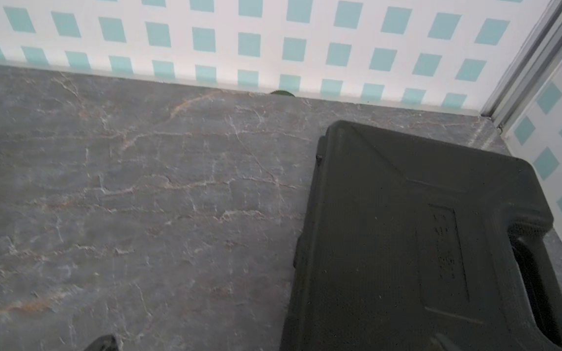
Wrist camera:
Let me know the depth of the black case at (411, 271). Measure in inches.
8.6 in.
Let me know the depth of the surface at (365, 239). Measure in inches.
9.1 in.
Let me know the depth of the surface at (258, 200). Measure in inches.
12.8 in.
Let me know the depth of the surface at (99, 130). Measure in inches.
14.4 in.
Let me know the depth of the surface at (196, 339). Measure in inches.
9.4 in.
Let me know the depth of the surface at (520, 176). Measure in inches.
11.4 in.
